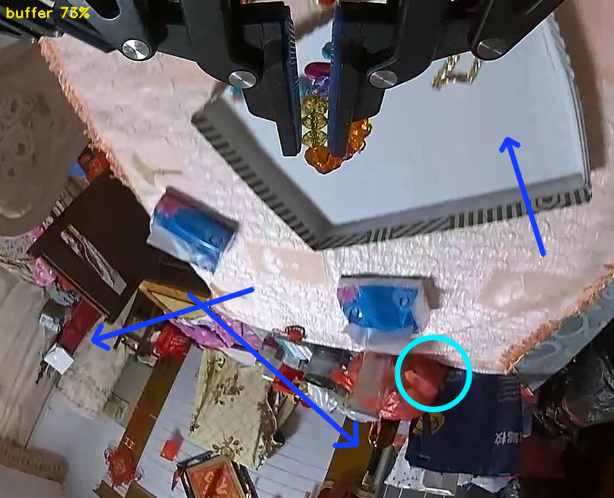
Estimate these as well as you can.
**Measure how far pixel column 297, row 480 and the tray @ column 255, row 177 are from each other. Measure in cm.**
276.6 centimetres

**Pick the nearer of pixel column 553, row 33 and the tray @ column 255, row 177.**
pixel column 553, row 33

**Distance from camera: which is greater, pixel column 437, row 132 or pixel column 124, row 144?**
pixel column 124, row 144

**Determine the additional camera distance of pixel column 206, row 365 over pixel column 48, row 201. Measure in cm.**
229.8 centimetres

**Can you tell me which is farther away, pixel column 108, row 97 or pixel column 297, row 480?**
pixel column 297, row 480

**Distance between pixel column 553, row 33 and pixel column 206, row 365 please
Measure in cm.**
332.7 centimetres

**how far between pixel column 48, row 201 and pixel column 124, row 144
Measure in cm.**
50.8 centimetres

